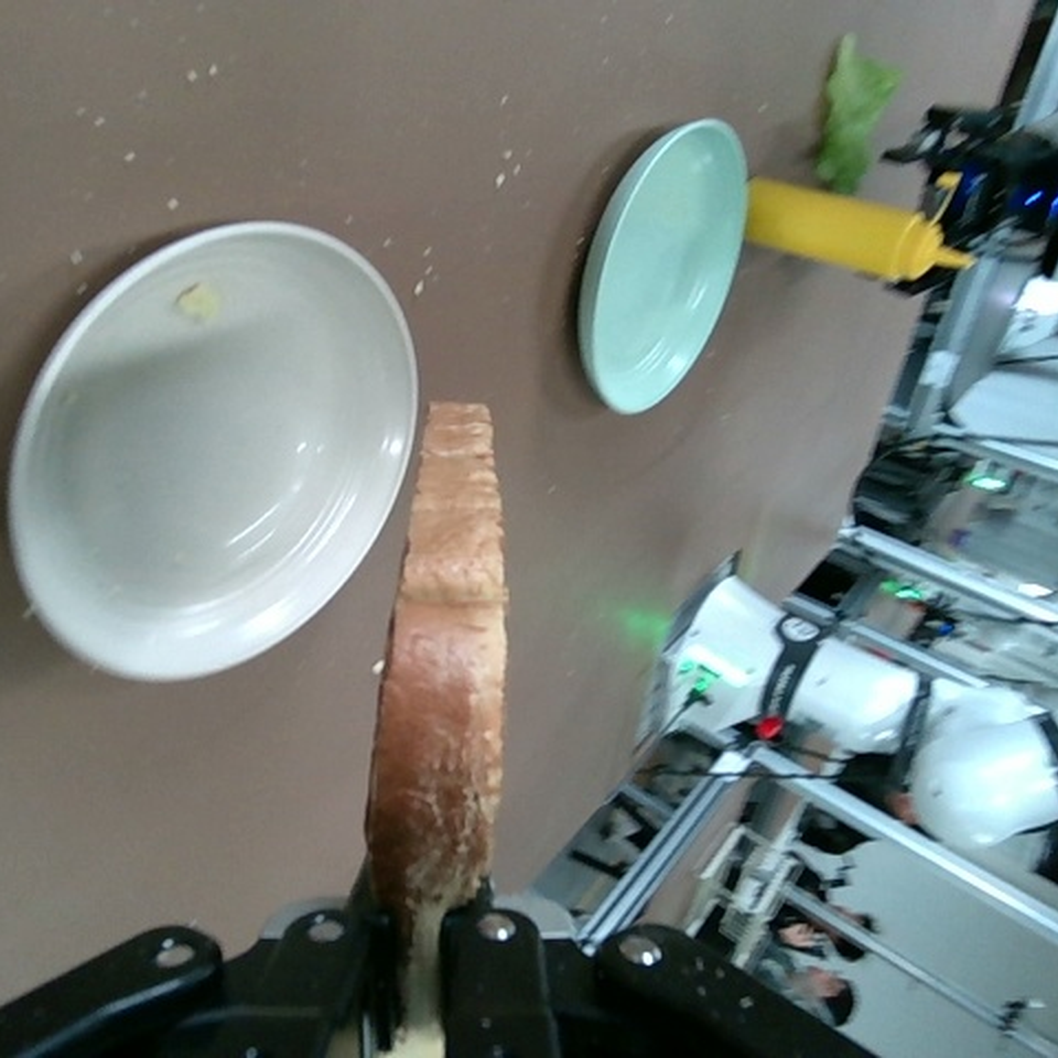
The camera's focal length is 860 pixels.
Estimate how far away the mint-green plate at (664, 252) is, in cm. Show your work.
Real size ≈ 19.1 cm
Opposite edges: (621, 410), (700, 121)
Apparent size = √((700 − 621)² + (410 − 121)²) = 300 px
Distance = focal length × real size / apparent size = 860 × 19.1 / 300 = 54.8 cm
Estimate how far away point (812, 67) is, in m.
0.68
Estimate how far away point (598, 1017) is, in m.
0.10
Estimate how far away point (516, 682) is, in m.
0.72
